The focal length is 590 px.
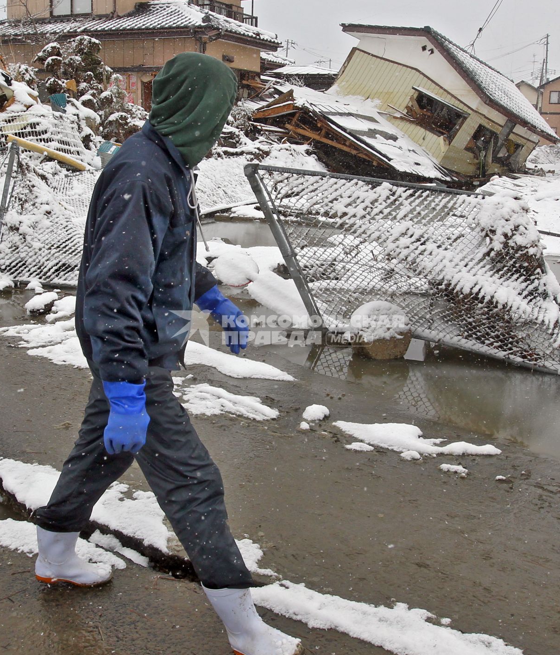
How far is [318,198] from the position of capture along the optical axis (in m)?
4.35

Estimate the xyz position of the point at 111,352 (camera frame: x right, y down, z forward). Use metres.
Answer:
(-0.44, 0.07, 1.56)

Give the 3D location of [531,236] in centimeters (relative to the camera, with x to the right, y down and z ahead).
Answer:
(179, -65, 420)

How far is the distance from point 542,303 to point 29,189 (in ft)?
16.3

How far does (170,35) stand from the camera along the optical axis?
66.7 ft

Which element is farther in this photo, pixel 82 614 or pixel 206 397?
pixel 206 397

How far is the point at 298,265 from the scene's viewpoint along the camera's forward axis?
4.57m

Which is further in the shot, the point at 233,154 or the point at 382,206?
the point at 233,154

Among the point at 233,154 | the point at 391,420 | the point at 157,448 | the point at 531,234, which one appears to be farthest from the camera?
the point at 233,154

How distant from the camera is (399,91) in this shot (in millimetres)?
21171

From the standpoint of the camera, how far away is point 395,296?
15.4 feet

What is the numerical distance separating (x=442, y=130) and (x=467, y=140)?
3.11 ft

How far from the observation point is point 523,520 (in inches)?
98.6

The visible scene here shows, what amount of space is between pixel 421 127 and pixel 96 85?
440 inches

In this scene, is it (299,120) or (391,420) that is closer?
(391,420)

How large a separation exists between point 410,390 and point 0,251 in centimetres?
459

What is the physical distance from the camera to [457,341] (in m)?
4.56

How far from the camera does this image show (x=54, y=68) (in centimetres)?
1497

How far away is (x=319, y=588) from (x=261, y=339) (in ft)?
9.92

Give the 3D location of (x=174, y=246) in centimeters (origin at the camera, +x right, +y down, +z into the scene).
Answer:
(-32, -25, 179)

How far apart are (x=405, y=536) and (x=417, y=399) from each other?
5.43 feet

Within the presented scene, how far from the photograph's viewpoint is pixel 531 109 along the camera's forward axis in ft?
82.1

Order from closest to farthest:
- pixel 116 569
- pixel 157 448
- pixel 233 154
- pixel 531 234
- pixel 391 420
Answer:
pixel 157 448
pixel 116 569
pixel 391 420
pixel 531 234
pixel 233 154
